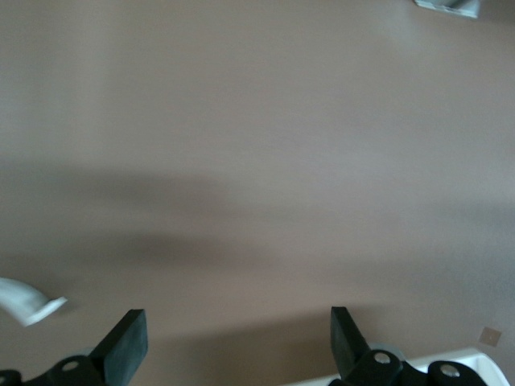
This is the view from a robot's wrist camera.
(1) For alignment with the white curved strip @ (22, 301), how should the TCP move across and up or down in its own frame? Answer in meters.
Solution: Go 0.258m to the left and 0.072m down.
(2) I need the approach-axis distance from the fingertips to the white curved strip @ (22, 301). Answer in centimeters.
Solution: 17.8cm more.
